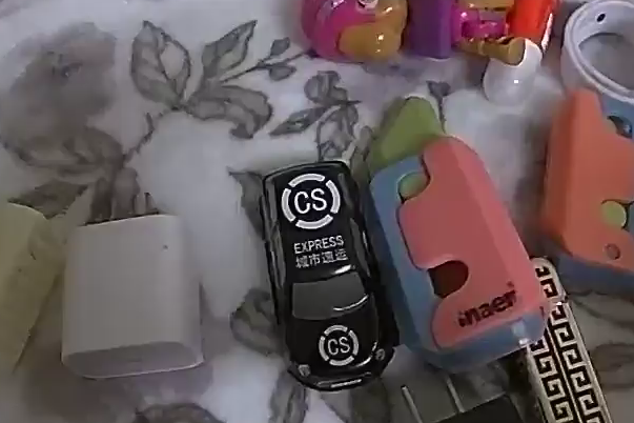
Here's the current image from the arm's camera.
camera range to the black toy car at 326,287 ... 18.2 centimeters
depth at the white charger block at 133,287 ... 17.6 centimeters
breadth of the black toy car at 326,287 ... 3.1 centimeters
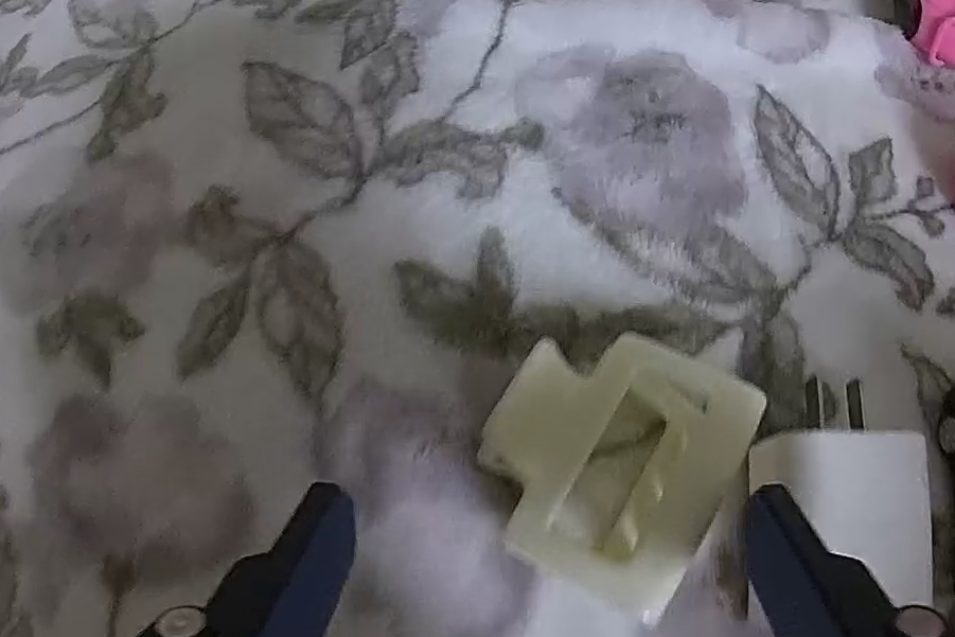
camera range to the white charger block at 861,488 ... 12.3 centimeters
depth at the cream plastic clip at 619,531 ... 11.8 centimeters
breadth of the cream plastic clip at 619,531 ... 4.6 centimeters
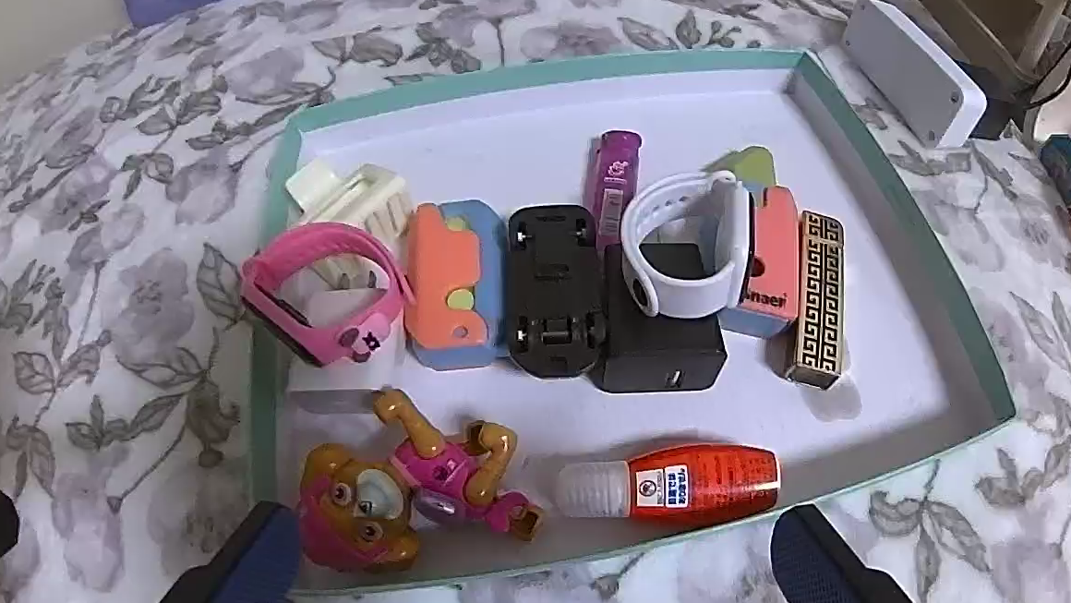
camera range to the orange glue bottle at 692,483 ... 17.5 centimeters
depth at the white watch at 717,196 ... 20.1 centimeters
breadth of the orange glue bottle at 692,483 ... 2.4 centimeters
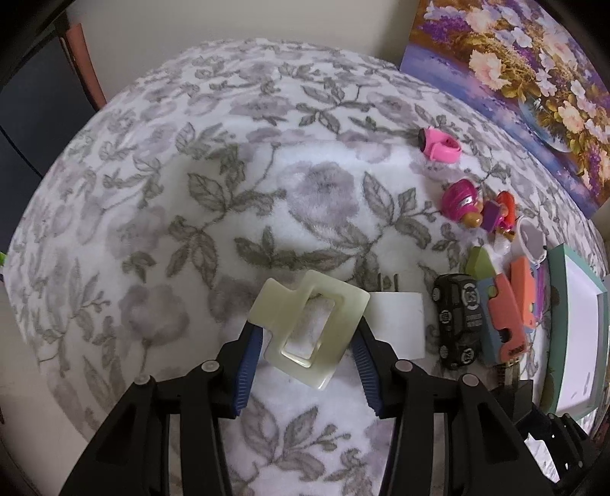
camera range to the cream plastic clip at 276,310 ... 10.6 centimeters
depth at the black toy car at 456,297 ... 13.5 centimeters
